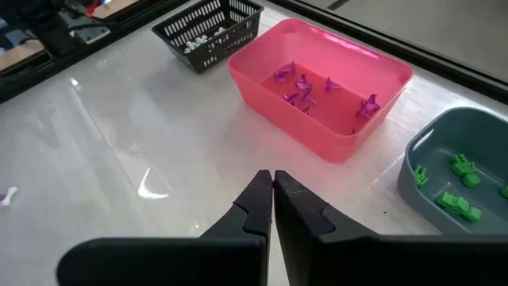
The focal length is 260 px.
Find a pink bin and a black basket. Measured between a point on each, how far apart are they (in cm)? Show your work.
Pink bin: pixel (353, 67), depth ~ 32.4 cm
Black basket: pixel (233, 15), depth ~ 47.2 cm
Offset in the image plane ~ 21.3 cm
Depth offset = 47.2 - 32.4 = 14.8 cm
Straight-line distance = sqrt(offset in the image plane**2 + depth offset**2) = sqrt(21.3**2 + 14.8**2) = 25.9 cm
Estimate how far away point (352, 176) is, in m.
0.28
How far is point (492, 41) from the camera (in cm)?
150.2
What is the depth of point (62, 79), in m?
0.47
